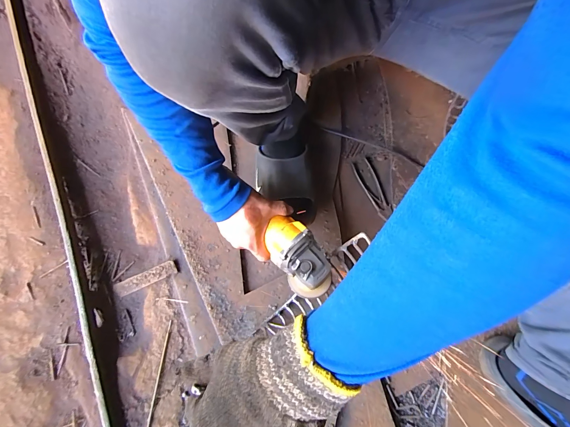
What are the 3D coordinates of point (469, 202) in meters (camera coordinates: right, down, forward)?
(0.095, -0.006, 0.148)

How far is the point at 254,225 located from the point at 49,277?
17.20 inches

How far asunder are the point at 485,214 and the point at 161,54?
0.207 meters

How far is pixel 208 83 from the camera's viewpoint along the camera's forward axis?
8.28 inches

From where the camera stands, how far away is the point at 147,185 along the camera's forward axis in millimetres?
585

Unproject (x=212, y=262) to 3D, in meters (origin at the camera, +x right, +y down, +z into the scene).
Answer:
(-0.133, 0.090, 0.532)

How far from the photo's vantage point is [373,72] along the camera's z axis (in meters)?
0.706

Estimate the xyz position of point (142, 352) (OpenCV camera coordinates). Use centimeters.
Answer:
(-25.0, 24.5, 50.7)

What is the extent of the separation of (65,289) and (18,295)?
78 mm

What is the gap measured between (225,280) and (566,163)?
48.5 cm

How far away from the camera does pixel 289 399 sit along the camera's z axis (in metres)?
0.216

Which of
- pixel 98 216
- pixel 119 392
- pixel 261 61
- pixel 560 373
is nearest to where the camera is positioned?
pixel 261 61

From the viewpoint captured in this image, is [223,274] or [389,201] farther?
[389,201]

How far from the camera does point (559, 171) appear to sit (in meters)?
0.120

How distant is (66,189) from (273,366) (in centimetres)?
59.1

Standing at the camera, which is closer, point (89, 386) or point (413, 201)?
point (413, 201)

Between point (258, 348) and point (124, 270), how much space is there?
0.419 metres

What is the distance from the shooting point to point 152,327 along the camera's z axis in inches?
20.52

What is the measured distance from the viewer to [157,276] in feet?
1.748

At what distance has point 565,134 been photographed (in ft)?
0.383

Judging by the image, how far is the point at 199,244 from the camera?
0.538 meters

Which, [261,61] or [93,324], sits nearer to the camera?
[261,61]

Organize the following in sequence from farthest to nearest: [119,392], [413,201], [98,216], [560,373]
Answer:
[98,216], [119,392], [560,373], [413,201]
